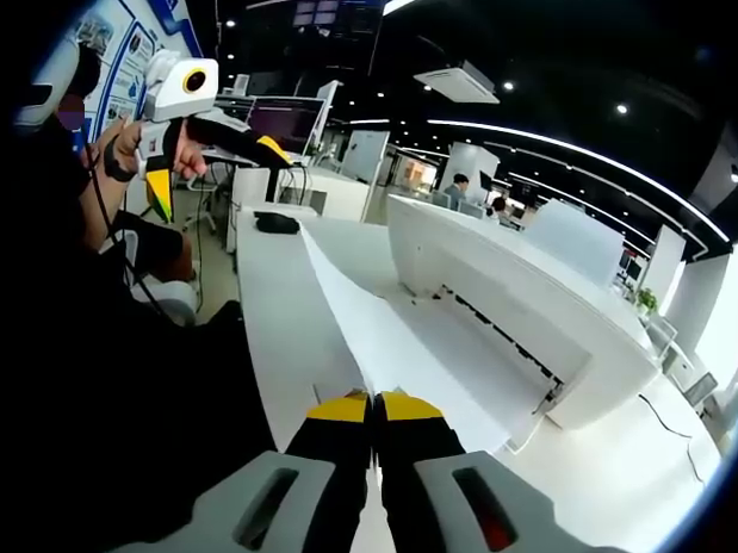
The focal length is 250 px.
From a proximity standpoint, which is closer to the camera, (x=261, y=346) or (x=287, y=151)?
(x=261, y=346)

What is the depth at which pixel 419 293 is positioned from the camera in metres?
0.405

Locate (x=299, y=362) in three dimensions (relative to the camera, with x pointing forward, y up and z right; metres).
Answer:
(0.220, -0.081, -0.065)

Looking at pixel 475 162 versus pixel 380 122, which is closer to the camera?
pixel 475 162

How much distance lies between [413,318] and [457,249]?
0.348 feet

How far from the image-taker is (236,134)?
0.212 metres

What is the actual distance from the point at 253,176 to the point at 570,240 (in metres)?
1.942

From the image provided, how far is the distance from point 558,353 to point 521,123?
14.995 feet

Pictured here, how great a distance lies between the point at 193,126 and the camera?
18.8cm

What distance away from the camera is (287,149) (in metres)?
0.773

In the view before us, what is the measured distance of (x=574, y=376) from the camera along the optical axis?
0.189m

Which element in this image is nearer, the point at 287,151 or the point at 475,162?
the point at 287,151

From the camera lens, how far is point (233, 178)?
5.356 ft

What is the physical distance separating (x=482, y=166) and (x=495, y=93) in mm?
2040

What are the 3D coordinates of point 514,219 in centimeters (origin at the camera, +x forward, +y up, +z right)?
(323.6, 85.4, 216.5)

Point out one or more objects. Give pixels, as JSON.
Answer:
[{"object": "paper", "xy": [367, 318]}, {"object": "person", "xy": [63, 230]}, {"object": "printer", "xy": [518, 305]}]

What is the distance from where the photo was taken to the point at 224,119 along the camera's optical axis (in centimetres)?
20.7

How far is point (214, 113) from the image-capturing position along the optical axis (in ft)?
0.651
